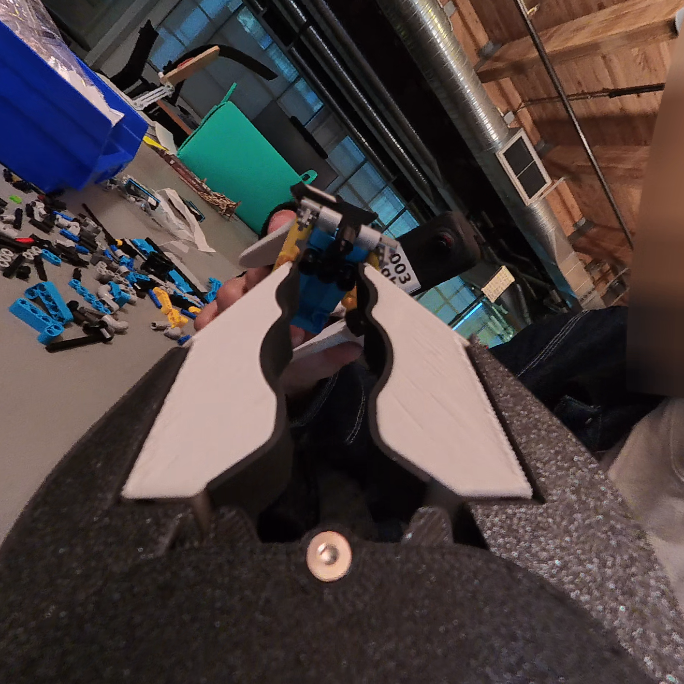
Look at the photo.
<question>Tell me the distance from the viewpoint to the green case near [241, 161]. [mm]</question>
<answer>1270 mm</answer>
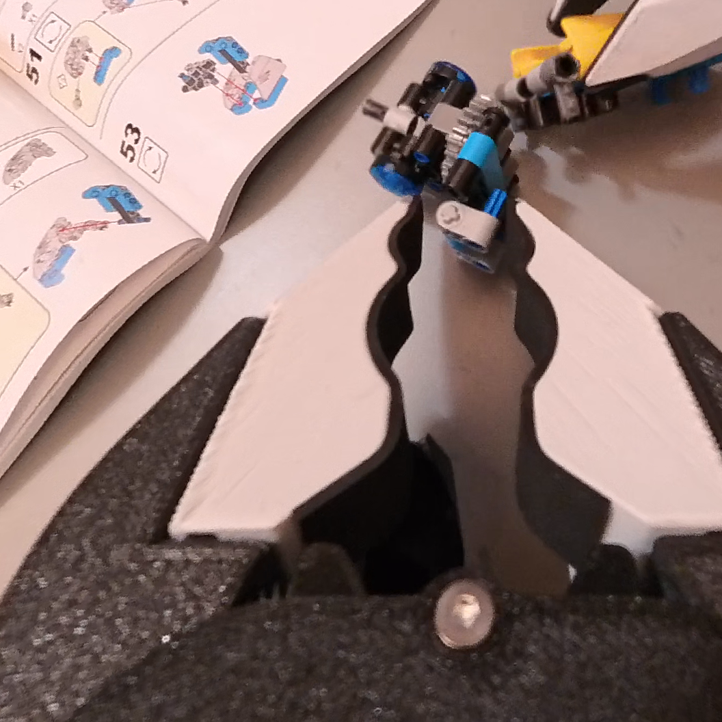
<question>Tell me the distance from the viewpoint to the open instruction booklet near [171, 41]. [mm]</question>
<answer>184 mm</answer>
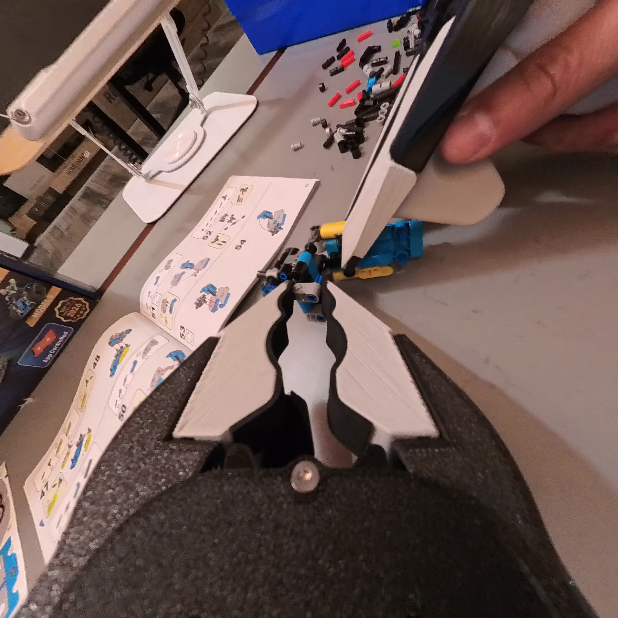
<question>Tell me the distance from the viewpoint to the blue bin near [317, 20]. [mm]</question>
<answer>324 mm</answer>
